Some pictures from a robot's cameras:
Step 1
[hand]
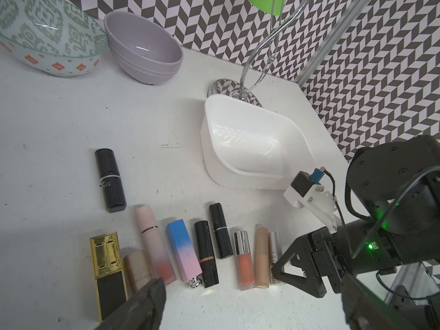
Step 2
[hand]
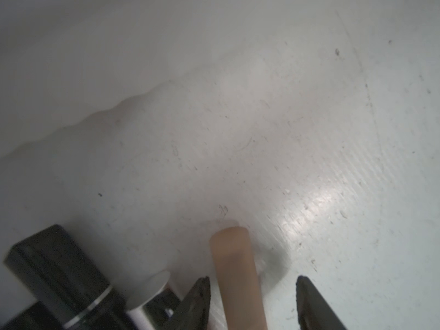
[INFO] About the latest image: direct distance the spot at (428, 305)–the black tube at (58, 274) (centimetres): 21.2
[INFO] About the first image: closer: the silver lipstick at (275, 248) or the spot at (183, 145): silver lipstick at (275, 248)
